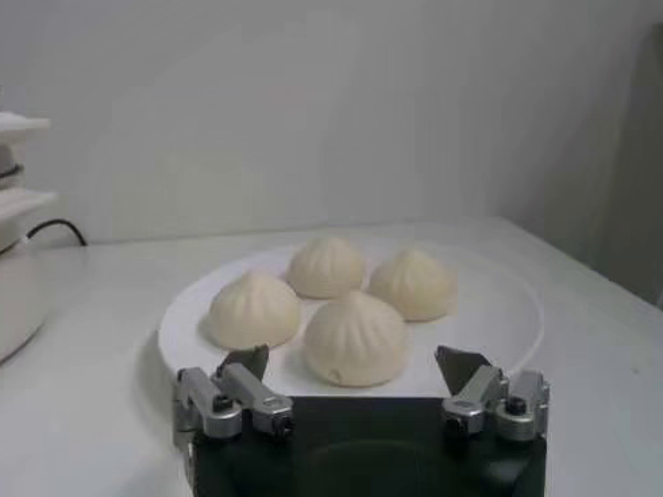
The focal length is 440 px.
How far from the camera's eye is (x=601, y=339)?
1.169 feet

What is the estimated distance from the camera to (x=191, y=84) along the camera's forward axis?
0.615 meters

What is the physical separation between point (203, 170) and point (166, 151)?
0.187 feet

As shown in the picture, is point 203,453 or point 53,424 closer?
point 203,453

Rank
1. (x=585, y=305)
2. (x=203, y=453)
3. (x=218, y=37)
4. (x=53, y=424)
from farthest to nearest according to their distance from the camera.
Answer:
(x=218, y=37), (x=585, y=305), (x=53, y=424), (x=203, y=453)

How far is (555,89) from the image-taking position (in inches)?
26.01

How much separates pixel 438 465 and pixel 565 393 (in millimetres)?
216

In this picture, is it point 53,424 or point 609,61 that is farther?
point 609,61

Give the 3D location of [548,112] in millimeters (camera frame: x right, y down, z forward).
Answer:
(332, -207, 671)

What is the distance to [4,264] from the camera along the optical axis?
354 mm

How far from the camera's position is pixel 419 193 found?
69.5 cm

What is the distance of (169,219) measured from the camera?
2.214 ft

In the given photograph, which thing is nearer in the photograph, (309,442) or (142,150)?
(309,442)

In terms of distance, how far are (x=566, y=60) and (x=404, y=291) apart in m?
0.502

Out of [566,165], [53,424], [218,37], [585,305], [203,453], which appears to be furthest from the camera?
[566,165]

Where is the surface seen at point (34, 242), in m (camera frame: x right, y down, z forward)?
(-0.451, -0.009, 0.668)

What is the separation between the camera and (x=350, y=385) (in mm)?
305

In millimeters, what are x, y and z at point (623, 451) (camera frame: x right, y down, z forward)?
(166, 115, 248)

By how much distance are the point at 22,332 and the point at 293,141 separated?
41.7 cm

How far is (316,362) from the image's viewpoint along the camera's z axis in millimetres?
309

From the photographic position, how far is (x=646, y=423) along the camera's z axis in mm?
266

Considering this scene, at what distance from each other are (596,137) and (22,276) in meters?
0.776

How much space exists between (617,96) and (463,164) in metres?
0.256
